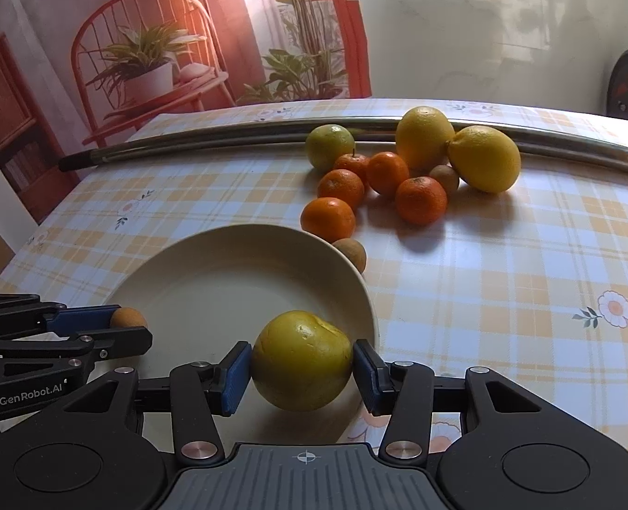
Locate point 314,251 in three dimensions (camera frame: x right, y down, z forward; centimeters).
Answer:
(0.0, -0.2, 22.9)

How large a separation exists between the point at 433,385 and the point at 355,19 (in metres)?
1.22

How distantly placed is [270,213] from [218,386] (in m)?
0.23

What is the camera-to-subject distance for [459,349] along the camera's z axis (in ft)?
0.61

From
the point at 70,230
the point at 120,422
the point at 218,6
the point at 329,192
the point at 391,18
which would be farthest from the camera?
the point at 391,18

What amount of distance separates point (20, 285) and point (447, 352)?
0.47m

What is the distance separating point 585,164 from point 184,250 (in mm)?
398

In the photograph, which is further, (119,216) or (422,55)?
(422,55)

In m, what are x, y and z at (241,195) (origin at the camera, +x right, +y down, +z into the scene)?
(-0.073, -0.060, 0.339)

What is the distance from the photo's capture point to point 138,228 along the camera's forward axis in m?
0.34

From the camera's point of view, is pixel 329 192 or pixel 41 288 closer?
pixel 329 192

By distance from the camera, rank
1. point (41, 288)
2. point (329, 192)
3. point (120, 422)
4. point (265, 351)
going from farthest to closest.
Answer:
point (41, 288) > point (329, 192) > point (265, 351) > point (120, 422)

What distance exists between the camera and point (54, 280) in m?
0.31

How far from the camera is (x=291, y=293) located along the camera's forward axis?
0.23m

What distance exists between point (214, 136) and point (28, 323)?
31.8 centimetres

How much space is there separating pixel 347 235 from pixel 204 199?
0.17 m

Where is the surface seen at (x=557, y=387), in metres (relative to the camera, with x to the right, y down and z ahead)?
(0.139, 0.074, 0.151)

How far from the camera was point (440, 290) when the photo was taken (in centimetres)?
21.7

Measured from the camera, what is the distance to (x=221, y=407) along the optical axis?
9.0 centimetres

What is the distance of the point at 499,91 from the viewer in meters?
1.18

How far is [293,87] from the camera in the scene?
3.407 feet

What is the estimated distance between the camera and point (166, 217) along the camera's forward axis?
339 millimetres

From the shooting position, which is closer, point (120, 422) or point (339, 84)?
point (120, 422)
